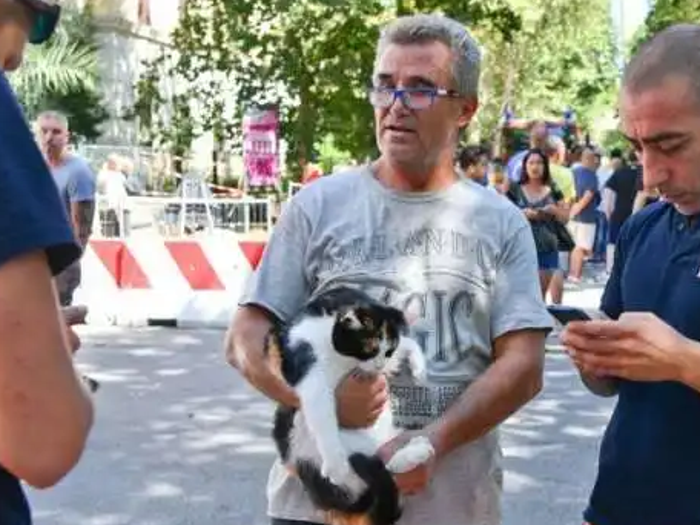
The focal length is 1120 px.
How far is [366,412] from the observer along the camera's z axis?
2201 millimetres

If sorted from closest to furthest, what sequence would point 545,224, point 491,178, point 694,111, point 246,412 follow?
point 694,111, point 246,412, point 545,224, point 491,178

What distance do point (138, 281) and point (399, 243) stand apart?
898cm

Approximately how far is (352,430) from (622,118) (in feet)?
2.69

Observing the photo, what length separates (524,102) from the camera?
43072 millimetres

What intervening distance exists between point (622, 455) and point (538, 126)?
9.90 metres

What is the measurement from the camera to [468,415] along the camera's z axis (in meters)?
2.30

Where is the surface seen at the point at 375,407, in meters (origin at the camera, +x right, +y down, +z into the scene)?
(0.05, 0.29, 2.21)

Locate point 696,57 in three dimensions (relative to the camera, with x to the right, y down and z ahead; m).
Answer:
(0.66, -0.39, 2.09)

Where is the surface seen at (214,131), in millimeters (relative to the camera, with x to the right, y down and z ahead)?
(-2616, -2536, 22046)

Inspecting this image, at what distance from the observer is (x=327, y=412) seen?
2.15 m

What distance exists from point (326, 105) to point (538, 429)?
1393cm

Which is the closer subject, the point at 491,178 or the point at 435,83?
the point at 435,83

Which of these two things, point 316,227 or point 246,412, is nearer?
point 316,227

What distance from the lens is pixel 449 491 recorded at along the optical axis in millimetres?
2420

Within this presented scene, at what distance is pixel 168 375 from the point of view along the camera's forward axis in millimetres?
8523

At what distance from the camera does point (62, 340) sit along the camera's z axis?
1442 mm

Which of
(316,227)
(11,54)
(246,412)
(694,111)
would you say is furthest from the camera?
(246,412)

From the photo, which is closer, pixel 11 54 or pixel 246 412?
pixel 11 54

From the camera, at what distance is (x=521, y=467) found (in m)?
5.92

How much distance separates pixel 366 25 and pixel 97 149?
9075mm

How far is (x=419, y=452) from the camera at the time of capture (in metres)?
2.21

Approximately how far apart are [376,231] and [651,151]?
2.03ft
